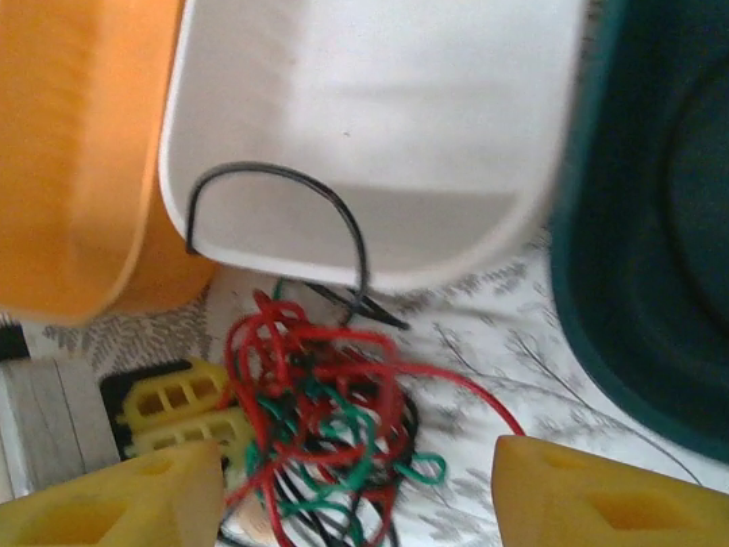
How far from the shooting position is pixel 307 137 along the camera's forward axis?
26.4cm

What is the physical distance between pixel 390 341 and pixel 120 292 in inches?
4.69

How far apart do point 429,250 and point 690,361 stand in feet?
0.338

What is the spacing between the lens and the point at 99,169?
341 mm

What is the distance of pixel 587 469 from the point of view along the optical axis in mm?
77

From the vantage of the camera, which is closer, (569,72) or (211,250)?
(569,72)

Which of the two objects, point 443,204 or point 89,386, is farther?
point 443,204

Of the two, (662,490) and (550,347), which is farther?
(550,347)

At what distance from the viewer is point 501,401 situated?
8.25 inches

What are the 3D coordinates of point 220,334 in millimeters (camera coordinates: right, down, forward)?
(-77, 32, 281)

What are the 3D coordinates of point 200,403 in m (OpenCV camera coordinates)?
(-0.068, 0.054, 0.218)

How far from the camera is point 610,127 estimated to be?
15.5 cm

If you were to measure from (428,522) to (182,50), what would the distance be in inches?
8.78

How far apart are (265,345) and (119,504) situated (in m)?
0.158

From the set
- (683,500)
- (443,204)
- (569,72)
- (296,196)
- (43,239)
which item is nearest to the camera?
(683,500)

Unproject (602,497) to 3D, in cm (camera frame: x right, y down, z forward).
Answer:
(3.2, 3.0, 7.2)

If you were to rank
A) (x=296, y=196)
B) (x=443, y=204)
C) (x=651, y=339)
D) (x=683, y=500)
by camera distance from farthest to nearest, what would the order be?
(x=296, y=196) → (x=443, y=204) → (x=651, y=339) → (x=683, y=500)

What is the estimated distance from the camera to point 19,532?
0.204ft

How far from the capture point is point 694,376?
0.579 feet

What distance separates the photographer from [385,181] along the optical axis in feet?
0.791

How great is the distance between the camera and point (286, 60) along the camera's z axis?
272 millimetres

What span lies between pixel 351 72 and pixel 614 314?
162 millimetres

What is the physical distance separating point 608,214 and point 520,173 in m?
0.042
